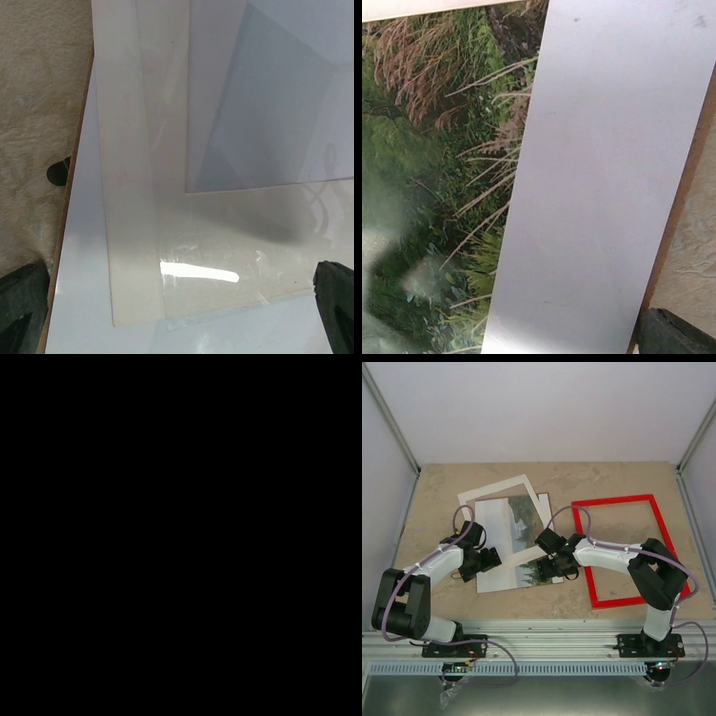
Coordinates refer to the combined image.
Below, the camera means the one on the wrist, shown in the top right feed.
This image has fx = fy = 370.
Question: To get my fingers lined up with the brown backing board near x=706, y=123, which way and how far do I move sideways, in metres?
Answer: Right 0.048 m

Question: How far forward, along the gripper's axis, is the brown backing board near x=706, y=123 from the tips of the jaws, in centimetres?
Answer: 1.1 cm

